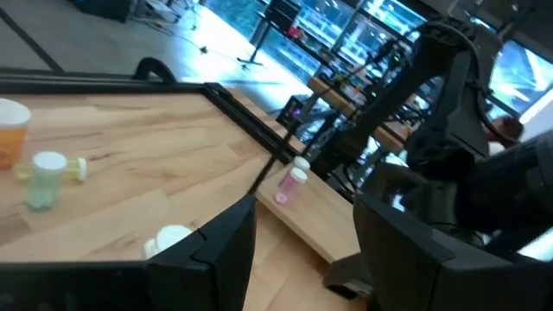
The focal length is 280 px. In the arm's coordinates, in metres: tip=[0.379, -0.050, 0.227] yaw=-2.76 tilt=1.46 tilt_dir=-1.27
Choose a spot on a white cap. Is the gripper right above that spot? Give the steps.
White cap: pixel (14, 111)
Where the gripper would land: below the image
Gap right in the image ≈ -0.220 m
Gap up in the image ≈ 0.182 m
Image right, in the arm's axes = (cos(yaw), sin(yaw)) = (cos(-2.76), sin(-2.76)) = (-0.928, -0.372)
Image up, in the arm's axes = (-sin(yaw), cos(yaw)) = (0.372, -0.928)
Move = gap right × image right + gap up × image up = -0.220 × (-0.928, -0.372) + 0.182 × (0.372, -0.928) = (0.272, -0.087) m
Goal = tip + move = (0.379, -0.050) + (0.272, -0.087) = (0.651, -0.137) m
Distance to move = √(0.272² + (-0.087)²) = 0.286 m
Lined up (within 0.02 m)? 0.286 ≥ 0.02, so no
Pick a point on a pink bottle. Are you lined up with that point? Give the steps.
Pink bottle: pixel (295, 180)
Where the gripper would land: below the image
Gap right in the image ≈ 0.100 m
Gap up in the image ≈ 0.274 m
Image right, in the arm's axes = (cos(yaw), sin(yaw)) = (cos(-2.76), sin(-2.76)) = (-0.928, -0.372)
Image up, in the arm's axes = (-sin(yaw), cos(yaw)) = (0.372, -0.928)
Move = gap right × image right + gap up × image up = 0.100 × (-0.928, -0.372) + 0.274 × (0.372, -0.928) = (0.009, -0.291) m
Goal = tip + move = (0.379, -0.050) + (0.009, -0.291) = (0.388, -0.341) m
Distance to move = √(0.009² + (-0.291)²) = 0.291 m
Lined up (within 0.02 m)? 0.291 ≥ 0.02, so no
